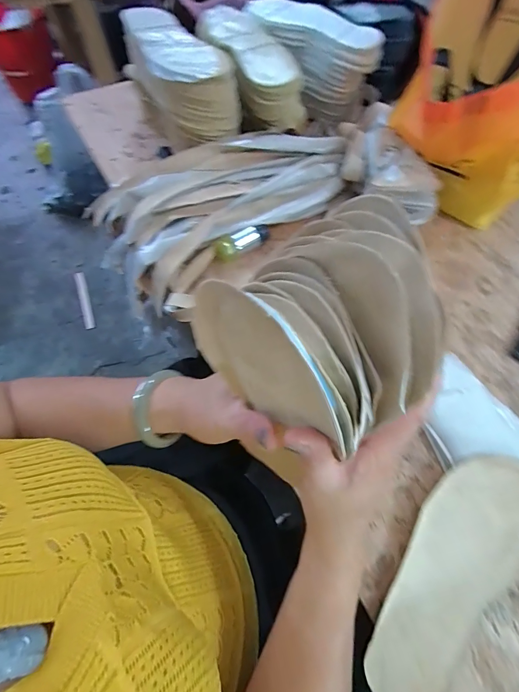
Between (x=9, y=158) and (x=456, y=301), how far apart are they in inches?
82.33

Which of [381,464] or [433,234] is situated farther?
[433,234]

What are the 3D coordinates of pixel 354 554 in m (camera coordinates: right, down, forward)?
(0.067, 0.143, 0.246)

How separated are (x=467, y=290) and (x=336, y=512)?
41.4 centimetres

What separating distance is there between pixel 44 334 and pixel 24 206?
700 mm

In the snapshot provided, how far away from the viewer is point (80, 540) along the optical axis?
23.3cm

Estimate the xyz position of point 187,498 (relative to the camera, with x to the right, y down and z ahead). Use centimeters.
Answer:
(-7.5, 16.1, 38.5)

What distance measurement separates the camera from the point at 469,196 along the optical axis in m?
0.500

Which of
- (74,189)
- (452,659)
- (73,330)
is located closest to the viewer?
(452,659)

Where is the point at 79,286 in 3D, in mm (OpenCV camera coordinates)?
(-685, -235, 1350)

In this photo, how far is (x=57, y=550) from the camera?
0.725 ft

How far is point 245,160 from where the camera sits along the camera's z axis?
0.529 metres

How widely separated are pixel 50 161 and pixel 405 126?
161.4cm

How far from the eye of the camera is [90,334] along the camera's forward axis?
1.281 metres

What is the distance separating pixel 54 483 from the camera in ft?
0.811

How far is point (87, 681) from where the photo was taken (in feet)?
0.596

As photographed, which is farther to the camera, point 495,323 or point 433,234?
point 433,234

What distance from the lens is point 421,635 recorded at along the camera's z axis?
31.5 cm

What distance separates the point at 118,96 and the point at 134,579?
80.3 centimetres

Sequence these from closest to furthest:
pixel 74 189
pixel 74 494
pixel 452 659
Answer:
pixel 74 494 → pixel 452 659 → pixel 74 189

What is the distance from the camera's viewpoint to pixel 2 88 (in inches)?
76.53

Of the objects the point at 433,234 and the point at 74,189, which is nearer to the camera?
the point at 433,234

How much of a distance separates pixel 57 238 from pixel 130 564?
154.9 centimetres
